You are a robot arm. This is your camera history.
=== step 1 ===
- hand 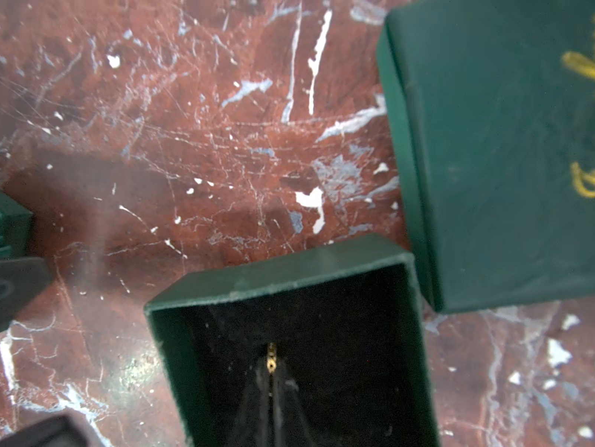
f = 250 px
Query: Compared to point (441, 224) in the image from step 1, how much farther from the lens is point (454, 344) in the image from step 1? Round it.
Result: 0.03 m.
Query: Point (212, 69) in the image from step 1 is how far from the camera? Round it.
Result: 0.10 m.
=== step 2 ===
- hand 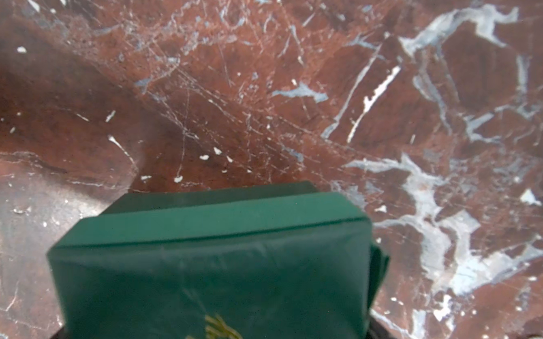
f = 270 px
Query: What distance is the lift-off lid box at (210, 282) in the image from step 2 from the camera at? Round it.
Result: 0.07 m.
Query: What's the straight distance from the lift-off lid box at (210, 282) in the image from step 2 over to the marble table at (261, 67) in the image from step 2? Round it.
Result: 0.08 m.
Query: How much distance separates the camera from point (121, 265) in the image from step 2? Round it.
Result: 0.06 m.
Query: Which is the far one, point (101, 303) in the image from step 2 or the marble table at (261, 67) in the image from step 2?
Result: The marble table at (261, 67) in the image from step 2.
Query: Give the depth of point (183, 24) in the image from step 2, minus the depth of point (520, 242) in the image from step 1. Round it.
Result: 0.03 m.
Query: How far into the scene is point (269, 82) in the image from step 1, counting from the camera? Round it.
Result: 0.10 m.
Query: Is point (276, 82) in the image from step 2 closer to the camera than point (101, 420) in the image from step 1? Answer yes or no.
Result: Yes.
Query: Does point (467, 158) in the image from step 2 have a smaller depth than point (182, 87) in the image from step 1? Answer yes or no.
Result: No.
